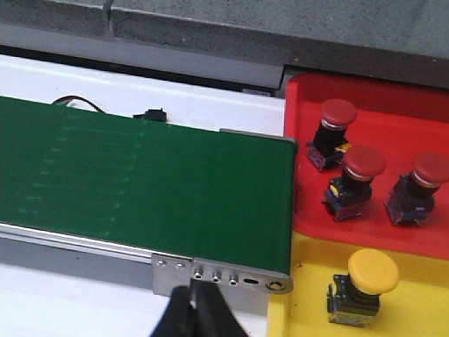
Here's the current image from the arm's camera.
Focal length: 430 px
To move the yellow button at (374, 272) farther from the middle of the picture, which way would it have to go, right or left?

right

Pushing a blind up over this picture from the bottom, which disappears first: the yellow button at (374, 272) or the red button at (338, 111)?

the yellow button

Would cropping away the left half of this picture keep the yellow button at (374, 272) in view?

yes

